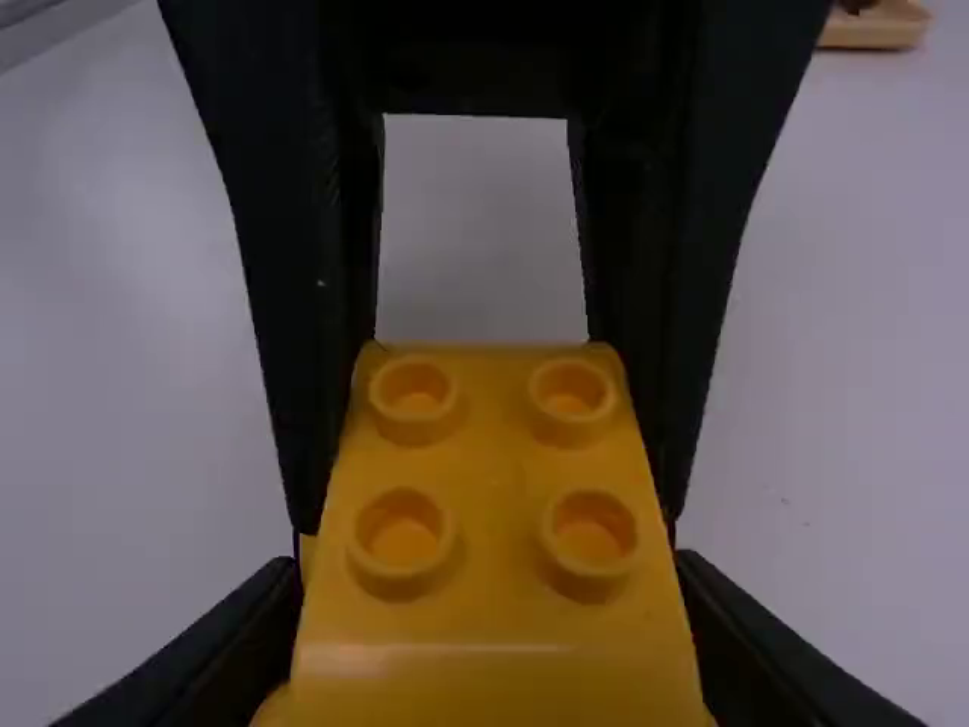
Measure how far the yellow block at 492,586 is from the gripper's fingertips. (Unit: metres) 0.041 m
